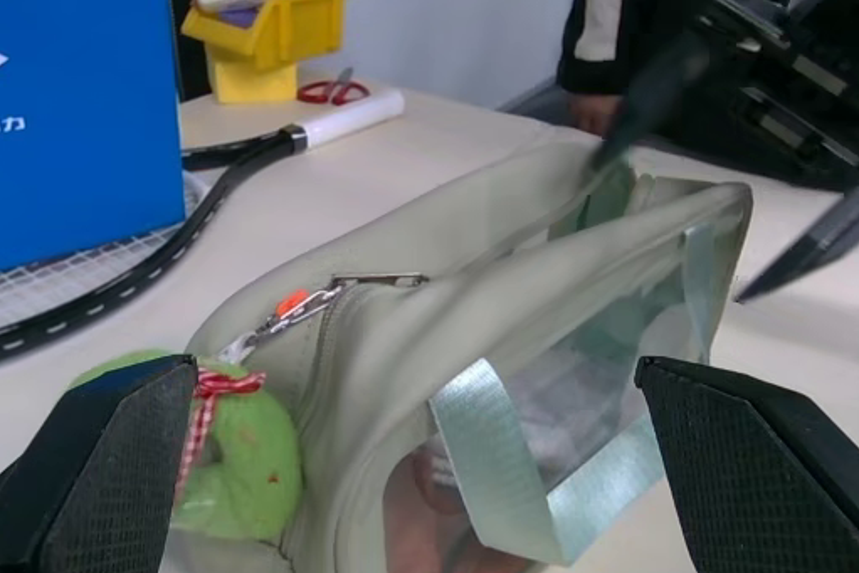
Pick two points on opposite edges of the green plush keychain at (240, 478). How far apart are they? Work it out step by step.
Actual size ~ 4.8 cm
Edges: (231, 538), (258, 375)
Size in the image = sqrt((258 - 231)**2 + (538 - 375)**2) = 165 px
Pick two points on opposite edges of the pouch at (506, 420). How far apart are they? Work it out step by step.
Actual size ~ 13.5 cm
Edges: (341, 238), (603, 528)
Size in the image = sqrt((603 - 341)**2 + (528 - 238)**2) = 391 px
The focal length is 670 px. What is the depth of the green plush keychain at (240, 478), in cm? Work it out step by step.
Depth = focal length * actual size / size in the image = 670 * 4.8 / 165 = 19.5 cm
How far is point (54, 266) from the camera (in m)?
0.471
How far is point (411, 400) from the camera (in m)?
0.170
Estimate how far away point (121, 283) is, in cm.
43.6
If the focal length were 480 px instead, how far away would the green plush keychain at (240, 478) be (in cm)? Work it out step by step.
Depth = focal length * actual size / size in the image = 480 * 4.8 / 165 = 14.0 cm
